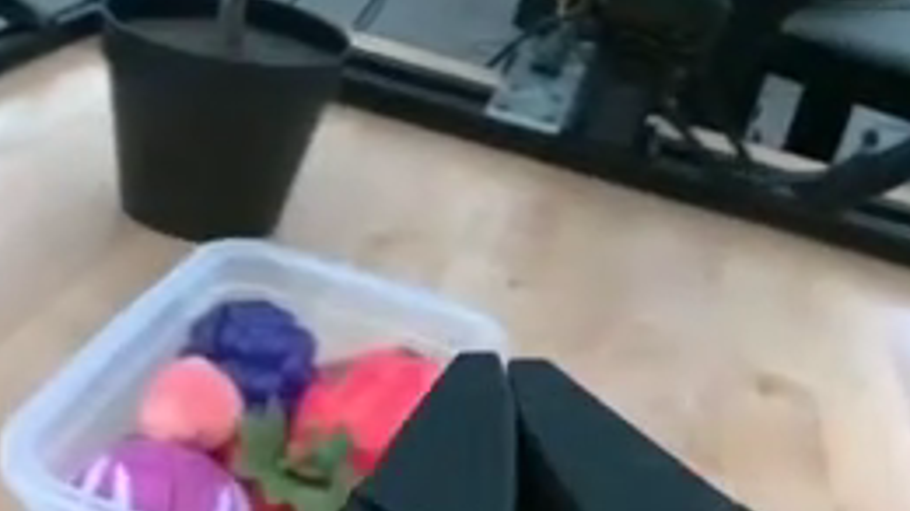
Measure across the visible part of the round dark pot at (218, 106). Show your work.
Physical size: about 9.6 cm
Edge pixels: (113, 113), (320, 113)
Size in the image = 320 - 113 = 207 px
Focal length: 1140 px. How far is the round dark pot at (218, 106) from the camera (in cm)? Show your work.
Distance = focal length * physical size / size in the image = 1140 * 9.6 / 207 = 52.9 cm
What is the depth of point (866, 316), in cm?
64.6
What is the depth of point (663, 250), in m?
0.668
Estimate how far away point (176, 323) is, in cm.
39.4
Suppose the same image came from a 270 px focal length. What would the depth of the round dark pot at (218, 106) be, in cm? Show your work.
Distance = focal length * physical size / size in the image = 270 * 9.6 / 207 = 12.5 cm
